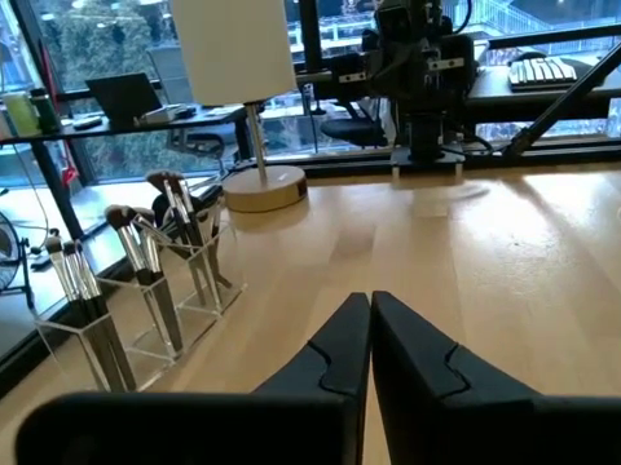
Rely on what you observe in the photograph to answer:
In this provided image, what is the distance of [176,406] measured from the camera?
0.04 metres

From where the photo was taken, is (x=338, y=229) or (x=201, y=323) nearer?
(x=201, y=323)

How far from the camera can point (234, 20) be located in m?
0.56

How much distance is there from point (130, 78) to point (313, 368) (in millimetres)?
2363

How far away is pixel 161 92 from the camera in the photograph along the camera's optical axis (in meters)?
2.43

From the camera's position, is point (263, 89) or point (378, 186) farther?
point (378, 186)

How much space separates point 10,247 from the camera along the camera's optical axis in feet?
7.47

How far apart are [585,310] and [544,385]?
0.340ft

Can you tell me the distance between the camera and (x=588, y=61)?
1023 mm

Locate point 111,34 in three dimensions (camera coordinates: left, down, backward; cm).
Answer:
(149.6, -150.0, -324.1)

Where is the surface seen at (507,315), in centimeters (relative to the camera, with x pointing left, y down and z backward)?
(-17.3, 7.3, -35.6)

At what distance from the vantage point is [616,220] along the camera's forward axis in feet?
1.56

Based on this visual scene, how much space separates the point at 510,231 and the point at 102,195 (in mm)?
3750

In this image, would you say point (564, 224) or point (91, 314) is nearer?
point (91, 314)

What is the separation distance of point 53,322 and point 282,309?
19.3 cm

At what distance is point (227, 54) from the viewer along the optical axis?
1.871 ft

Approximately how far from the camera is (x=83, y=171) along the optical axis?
3.77 m
